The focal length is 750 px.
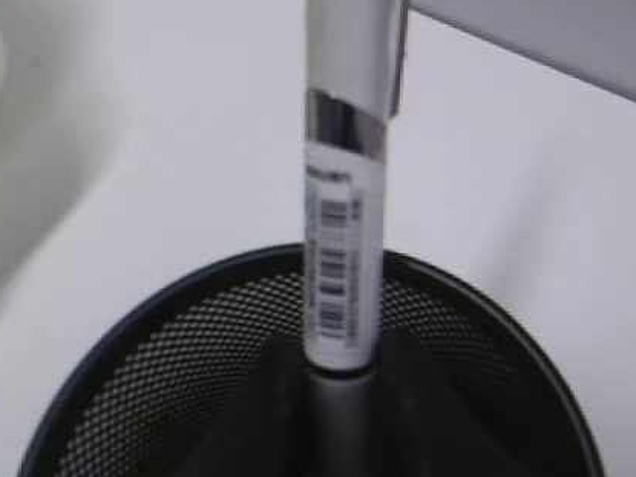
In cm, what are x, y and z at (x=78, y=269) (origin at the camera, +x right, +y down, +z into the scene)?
(-7.1, 0.9, 22.9)

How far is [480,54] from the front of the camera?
0.872ft

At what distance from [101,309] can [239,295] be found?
4.05 inches

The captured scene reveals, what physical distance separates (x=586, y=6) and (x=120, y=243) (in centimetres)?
16.4

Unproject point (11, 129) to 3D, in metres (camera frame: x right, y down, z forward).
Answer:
(-0.104, -0.037, 0.262)

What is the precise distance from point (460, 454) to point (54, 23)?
255 millimetres

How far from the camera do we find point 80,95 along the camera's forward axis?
268 millimetres

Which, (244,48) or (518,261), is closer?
(518,261)

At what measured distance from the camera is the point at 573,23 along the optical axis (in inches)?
9.59

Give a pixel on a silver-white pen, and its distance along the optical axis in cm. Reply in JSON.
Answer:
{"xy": [350, 203], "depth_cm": 9.6}

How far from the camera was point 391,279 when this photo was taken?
12.8cm

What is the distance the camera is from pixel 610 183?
0.239 meters

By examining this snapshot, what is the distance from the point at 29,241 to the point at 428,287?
0.511 feet

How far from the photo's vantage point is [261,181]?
246 mm

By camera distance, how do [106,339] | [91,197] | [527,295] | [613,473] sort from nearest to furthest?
[106,339] < [613,473] < [527,295] < [91,197]

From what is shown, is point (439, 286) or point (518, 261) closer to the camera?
point (439, 286)

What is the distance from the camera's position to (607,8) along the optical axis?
232 millimetres

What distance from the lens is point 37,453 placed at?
114mm
